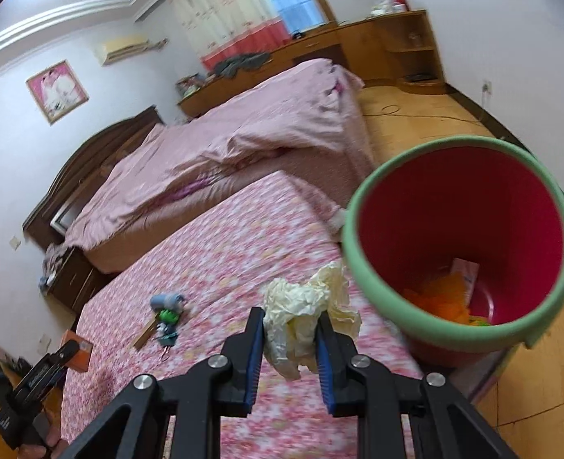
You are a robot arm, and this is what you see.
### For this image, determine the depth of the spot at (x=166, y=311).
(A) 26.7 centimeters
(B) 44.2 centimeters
(A)

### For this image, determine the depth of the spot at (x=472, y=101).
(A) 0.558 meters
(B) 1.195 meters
(B)

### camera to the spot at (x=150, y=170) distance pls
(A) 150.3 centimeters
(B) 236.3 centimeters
(A)

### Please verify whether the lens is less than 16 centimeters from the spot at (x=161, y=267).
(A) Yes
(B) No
(B)

